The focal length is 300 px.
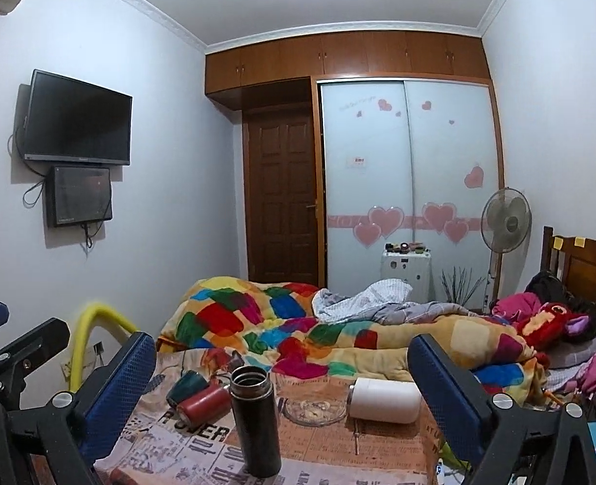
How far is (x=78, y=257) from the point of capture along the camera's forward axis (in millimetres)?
1260

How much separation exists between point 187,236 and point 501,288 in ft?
8.74

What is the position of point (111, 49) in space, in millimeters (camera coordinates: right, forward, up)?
(-1123, 1303, 1221)

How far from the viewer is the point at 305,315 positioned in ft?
4.35

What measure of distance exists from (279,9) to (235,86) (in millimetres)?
839

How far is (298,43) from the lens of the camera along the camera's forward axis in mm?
2244

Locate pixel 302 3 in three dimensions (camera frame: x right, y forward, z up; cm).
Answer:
(7.1, 178.5, 185.5)

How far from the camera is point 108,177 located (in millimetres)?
1376

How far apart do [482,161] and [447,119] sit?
1.460 ft

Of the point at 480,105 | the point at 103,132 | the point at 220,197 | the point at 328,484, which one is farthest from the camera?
the point at 220,197

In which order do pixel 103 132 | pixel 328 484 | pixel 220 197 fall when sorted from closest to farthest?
pixel 328 484
pixel 103 132
pixel 220 197

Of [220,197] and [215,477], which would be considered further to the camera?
[220,197]

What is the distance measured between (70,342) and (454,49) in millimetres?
3436

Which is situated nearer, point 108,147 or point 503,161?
point 108,147

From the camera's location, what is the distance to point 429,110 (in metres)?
2.12

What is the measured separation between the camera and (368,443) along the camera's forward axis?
45.1 centimetres

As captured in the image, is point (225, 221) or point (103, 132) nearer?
point (103, 132)

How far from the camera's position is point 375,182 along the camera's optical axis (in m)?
2.33

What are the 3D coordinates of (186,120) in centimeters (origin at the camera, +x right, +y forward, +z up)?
(-91.9, 226.0, 103.6)

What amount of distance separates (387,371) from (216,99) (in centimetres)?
284.0

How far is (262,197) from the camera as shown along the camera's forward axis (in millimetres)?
3221

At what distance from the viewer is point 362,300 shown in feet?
4.20

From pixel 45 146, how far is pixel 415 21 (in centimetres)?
277.8
